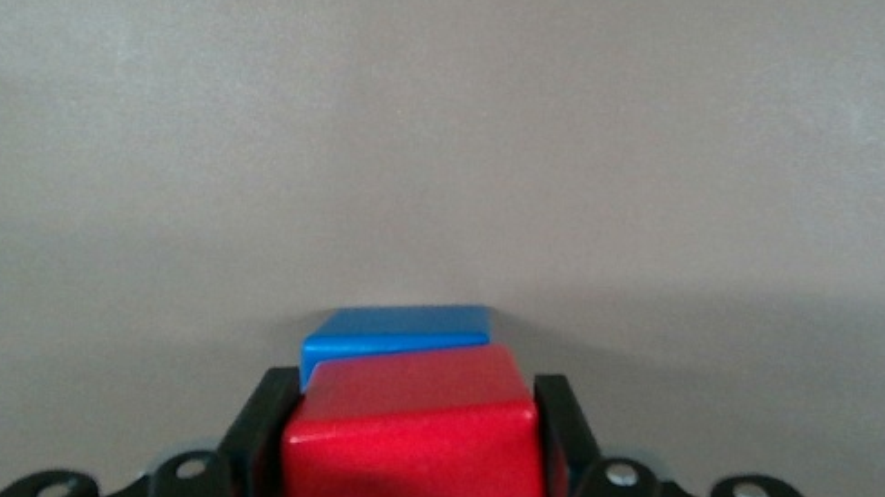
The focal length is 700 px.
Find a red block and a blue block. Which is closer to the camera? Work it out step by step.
Red block: at (412, 450), depth ≈ 13.7 cm
Blue block: at (359, 332), depth ≈ 19.4 cm
Comparison: 13.7 < 19.4
Closer: red block
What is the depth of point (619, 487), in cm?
11.0
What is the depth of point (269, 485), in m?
0.135
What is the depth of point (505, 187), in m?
0.234
